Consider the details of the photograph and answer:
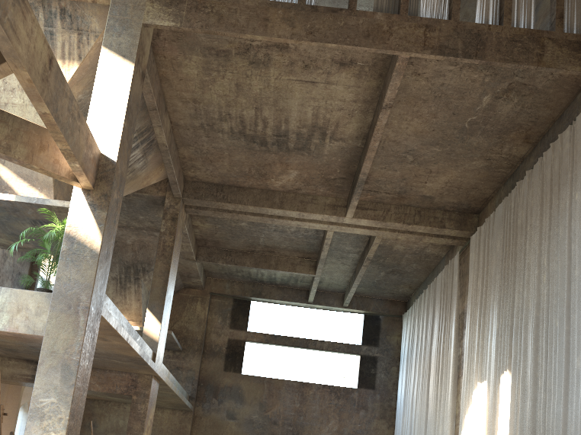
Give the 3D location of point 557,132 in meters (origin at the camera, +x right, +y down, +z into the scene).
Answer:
(5.34, -1.65, 14.16)

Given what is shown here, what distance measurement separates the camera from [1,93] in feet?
42.4

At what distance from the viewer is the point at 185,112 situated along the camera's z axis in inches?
613

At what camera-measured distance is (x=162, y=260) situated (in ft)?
58.9

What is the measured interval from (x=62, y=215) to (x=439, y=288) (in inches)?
490

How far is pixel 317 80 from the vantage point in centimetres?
1393

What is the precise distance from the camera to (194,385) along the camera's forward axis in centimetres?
2564

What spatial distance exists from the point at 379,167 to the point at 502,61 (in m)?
5.40

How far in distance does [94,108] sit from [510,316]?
9.31m

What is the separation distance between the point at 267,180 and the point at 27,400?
9.79m

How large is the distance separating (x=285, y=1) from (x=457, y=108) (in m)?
4.18

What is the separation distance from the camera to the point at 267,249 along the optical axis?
2340 centimetres

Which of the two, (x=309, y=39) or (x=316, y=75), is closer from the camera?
(x=309, y=39)

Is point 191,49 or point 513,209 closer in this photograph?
point 191,49

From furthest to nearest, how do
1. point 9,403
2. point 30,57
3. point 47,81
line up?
1. point 9,403
2. point 47,81
3. point 30,57

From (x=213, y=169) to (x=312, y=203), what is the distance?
285 centimetres

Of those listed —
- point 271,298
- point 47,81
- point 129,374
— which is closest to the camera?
point 47,81

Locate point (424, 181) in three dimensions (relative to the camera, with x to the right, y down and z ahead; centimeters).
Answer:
(336, -86, 1744)

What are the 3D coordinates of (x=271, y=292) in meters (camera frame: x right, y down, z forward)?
(-0.79, 3.03, 27.23)

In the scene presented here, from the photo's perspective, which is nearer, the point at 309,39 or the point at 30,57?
the point at 30,57

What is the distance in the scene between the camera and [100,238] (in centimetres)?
1044

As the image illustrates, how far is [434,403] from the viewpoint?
19644 mm

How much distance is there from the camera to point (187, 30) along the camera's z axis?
12.0 metres
